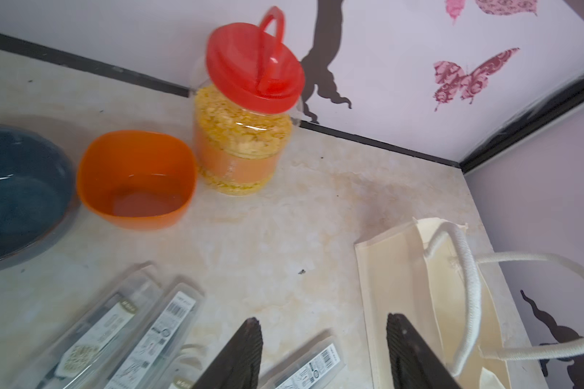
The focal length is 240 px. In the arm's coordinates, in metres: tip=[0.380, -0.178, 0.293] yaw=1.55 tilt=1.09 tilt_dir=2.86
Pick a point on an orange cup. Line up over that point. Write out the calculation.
Orange cup: at (137, 169)
Where the gripper would land: (225, 351)
Offset right in the picture: about -0.159 m
Offset up in the picture: about 0.199 m
Picture right, in the arm's axes = (cos(yaw), sin(yaw)) = (cos(1.55), sin(1.55)) = (0.021, 1.000)
Picture up, in the arm's axes = (-sin(yaw), cos(yaw)) = (-1.000, 0.021)
Move = offset right * picture right + offset up * picture up = -0.159 * (0.021, 1.000) + 0.199 * (-1.000, 0.021) = (-0.202, -0.155) m
Goal = tip + move = (0.380, -0.178) + (-0.202, -0.155) = (0.178, -0.333) m
Length of the move = sqrt((-0.202)^2 + (-0.155)^2) = 0.255 m
Already lined up (within 0.02 m)? 0.255 >= 0.02, so no
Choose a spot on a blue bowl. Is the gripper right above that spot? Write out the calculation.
Blue bowl: at (35, 186)
Where the gripper would land: (225, 351)
Offset right in the picture: about -0.239 m
Offset up in the picture: about 0.149 m
Picture right, in the arm's axes = (cos(yaw), sin(yaw)) = (cos(1.55), sin(1.55)) = (0.021, 1.000)
Picture up, in the arm's axes = (-sin(yaw), cos(yaw)) = (-1.000, 0.021)
Move = offset right * picture right + offset up * picture up = -0.239 * (0.021, 1.000) + 0.149 * (-1.000, 0.021) = (-0.154, -0.236) m
Goal = tip + move = (0.380, -0.178) + (-0.154, -0.236) = (0.226, -0.414) m
Length of the move = sqrt((-0.154)^2 + (-0.236)^2) = 0.282 m
Lined up (within 0.02 m)? 0.282 >= 0.02, so no
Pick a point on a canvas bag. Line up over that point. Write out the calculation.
Canvas bag: at (421, 279)
Where the gripper would land: (225, 351)
Offset right in the picture: about 0.212 m
Offset up in the picture: about 0.072 m
Picture right, in the arm's axes = (cos(yaw), sin(yaw)) = (cos(1.55), sin(1.55)) = (0.021, 1.000)
Picture up, in the arm's axes = (-sin(yaw), cos(yaw)) = (-1.000, 0.021)
Move = offset right * picture right + offset up * picture up = 0.212 * (0.021, 1.000) + 0.072 * (-1.000, 0.021) = (-0.068, 0.214) m
Goal = tip + move = (0.380, -0.178) + (-0.068, 0.214) = (0.312, 0.036) m
Length of the move = sqrt((-0.068)^2 + 0.214^2) = 0.225 m
Already lined up (within 0.02 m)? 0.225 >= 0.02, so no
